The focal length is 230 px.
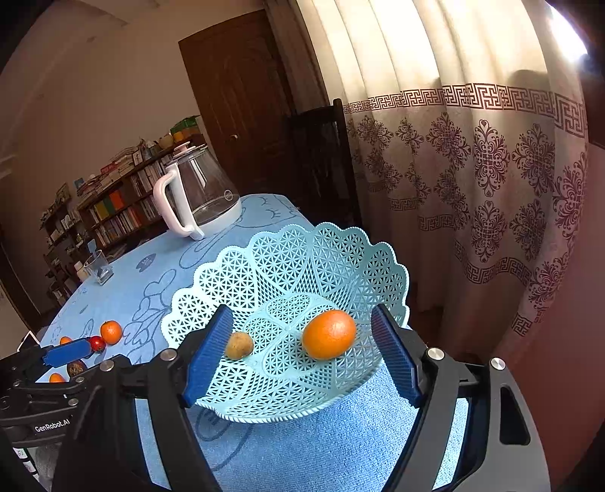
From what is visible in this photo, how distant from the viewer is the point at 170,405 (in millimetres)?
47

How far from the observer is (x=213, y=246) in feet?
1.346

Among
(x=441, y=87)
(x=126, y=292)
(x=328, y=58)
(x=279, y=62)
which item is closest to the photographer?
(x=126, y=292)

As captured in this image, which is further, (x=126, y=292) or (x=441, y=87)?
(x=441, y=87)

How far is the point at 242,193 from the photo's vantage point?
2.040 m

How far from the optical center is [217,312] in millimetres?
104

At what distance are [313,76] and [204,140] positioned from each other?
1054 mm

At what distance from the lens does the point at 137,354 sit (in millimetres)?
226

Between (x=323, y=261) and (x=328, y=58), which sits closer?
(x=323, y=261)

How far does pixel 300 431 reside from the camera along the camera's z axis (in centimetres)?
12.0

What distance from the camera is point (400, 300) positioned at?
0.503 feet

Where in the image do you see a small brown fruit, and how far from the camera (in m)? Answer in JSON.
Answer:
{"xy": [239, 345], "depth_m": 0.188}

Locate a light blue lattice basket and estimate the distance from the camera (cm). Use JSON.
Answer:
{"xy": [287, 257], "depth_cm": 27.3}

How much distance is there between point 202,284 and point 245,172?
75.14 inches

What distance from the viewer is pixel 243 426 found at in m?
0.133

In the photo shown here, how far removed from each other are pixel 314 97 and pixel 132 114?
1679mm

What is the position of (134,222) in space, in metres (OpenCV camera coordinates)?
(-1.639, -0.249, 1.866)

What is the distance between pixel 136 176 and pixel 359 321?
2.260 metres

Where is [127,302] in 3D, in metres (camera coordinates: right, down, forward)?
(-0.321, 0.102, 0.337)
